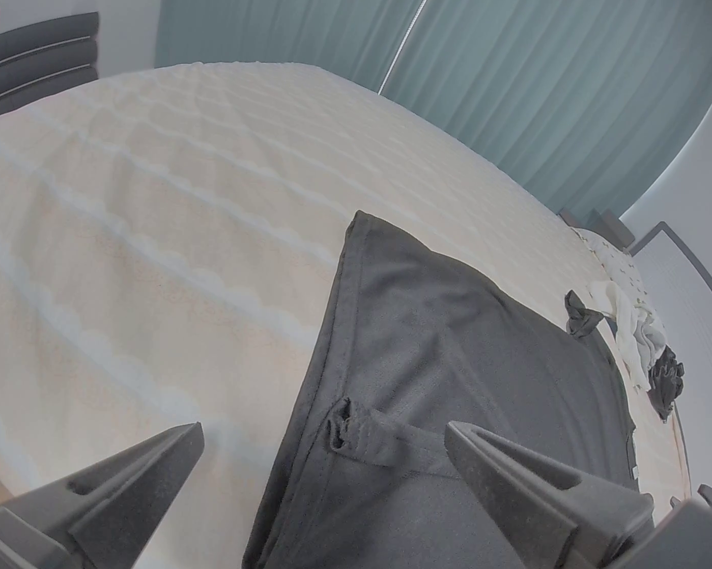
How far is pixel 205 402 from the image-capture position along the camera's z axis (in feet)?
0.373

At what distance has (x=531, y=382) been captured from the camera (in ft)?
0.783

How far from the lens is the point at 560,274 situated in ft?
1.790

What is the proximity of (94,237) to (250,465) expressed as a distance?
18.1cm

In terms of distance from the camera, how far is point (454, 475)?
0.141 metres

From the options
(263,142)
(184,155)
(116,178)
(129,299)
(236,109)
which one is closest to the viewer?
(129,299)

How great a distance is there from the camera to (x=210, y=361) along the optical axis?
128mm

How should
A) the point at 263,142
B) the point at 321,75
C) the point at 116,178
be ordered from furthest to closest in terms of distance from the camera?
the point at 321,75 > the point at 263,142 > the point at 116,178

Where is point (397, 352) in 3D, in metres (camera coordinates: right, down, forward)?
(0.030, 0.047, 0.182)

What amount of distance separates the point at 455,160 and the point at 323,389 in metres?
0.776

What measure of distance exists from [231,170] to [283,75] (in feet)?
2.179

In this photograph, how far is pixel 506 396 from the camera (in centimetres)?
20.8

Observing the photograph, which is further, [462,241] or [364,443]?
[462,241]

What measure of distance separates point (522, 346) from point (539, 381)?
0.042 m

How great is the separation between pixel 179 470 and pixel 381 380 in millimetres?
124

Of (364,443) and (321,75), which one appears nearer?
(364,443)

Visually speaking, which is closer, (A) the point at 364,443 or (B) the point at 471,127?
(A) the point at 364,443

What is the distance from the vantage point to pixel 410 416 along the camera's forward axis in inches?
6.07

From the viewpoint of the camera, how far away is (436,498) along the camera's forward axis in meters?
0.127

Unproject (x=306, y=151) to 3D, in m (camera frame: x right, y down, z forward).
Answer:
(-0.064, -0.182, 0.336)

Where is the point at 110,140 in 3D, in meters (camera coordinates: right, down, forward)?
(-0.259, -0.165, 0.192)

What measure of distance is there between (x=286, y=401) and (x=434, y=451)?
0.319 ft

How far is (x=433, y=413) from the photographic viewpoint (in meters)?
0.163
